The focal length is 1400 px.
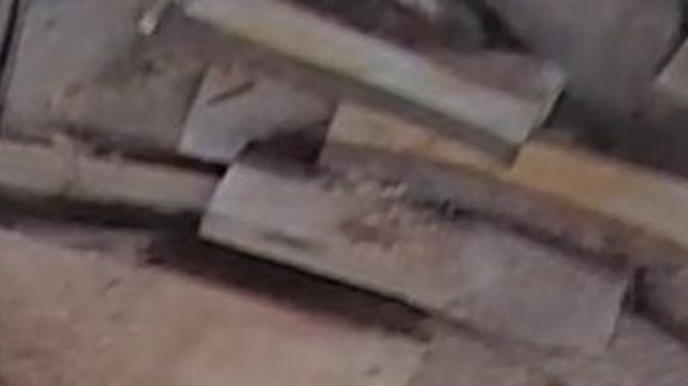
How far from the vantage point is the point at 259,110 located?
67.15 inches

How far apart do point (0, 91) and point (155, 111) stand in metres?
0.19

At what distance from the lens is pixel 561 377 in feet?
4.81

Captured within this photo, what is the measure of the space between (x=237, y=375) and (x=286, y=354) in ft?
0.18

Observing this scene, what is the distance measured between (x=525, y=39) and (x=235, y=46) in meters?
0.37

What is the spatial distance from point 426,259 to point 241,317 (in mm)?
208

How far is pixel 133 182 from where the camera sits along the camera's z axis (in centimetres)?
165.0

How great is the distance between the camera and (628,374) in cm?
146.7

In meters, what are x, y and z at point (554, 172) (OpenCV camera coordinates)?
(0.240, -0.024, 1.587)

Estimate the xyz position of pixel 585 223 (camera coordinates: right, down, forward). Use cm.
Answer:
(27.1, 3.3, 155.9)

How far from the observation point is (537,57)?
1.74 m

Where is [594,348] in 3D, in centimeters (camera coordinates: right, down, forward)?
(26.8, 16.7, 147.9)

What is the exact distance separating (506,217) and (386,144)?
6.27 inches

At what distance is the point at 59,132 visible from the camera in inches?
67.46

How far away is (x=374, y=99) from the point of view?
5.326 ft

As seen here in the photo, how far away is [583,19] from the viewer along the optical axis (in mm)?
1957

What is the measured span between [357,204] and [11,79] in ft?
1.71

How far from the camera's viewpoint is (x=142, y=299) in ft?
4.92
